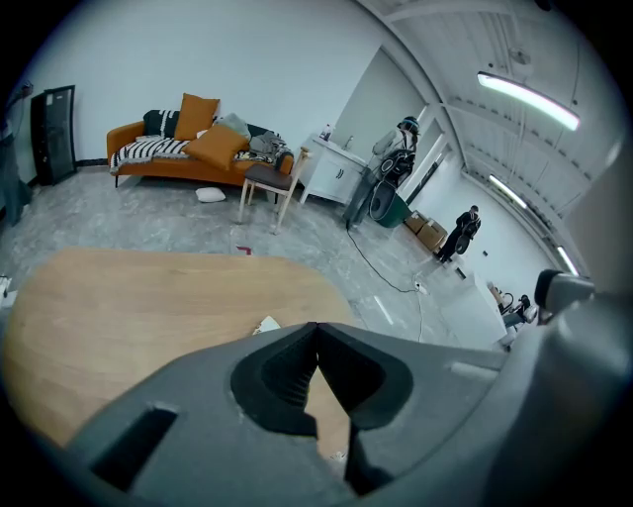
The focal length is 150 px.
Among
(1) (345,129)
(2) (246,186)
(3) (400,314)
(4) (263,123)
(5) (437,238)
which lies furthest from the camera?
(5) (437,238)

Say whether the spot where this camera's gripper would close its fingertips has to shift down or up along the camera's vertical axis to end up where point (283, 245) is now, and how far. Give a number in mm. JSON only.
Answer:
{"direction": "up", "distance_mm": 70}

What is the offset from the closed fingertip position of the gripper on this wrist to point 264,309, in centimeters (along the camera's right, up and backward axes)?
(-12.4, -8.9, -20.8)

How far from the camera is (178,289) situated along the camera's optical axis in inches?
9.85

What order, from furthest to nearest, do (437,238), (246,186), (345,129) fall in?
(437,238)
(345,129)
(246,186)

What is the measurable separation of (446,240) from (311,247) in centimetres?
392.0

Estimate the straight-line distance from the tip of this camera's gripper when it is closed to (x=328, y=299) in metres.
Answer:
0.325

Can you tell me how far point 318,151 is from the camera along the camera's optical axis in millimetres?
1536

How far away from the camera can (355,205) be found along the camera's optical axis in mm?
1836

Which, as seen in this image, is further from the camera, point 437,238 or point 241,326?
point 437,238

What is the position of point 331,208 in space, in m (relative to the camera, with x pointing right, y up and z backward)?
(0.249, 0.579, -2.180)

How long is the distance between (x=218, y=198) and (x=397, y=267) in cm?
212.0

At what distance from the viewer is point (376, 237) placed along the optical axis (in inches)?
85.27

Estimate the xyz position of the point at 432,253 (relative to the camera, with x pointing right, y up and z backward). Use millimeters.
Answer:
(3128, -155, -3375)

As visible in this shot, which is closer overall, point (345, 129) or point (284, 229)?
point (284, 229)

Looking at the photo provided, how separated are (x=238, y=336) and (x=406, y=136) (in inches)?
80.23

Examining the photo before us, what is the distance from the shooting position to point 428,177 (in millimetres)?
3431

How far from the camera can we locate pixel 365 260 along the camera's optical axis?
5.035ft

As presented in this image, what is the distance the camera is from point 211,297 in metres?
0.278

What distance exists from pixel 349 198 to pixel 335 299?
1946mm

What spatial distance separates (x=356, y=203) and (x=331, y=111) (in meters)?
1.248

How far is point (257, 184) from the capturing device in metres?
0.914

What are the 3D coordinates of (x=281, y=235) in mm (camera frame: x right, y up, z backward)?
(-287, 103, -1248)

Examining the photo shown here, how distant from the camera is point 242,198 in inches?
38.17

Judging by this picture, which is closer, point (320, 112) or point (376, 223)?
point (320, 112)

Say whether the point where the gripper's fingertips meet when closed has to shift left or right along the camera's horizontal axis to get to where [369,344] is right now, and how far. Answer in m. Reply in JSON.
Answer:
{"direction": "right", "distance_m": 0.022}

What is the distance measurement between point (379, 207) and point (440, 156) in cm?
342.7
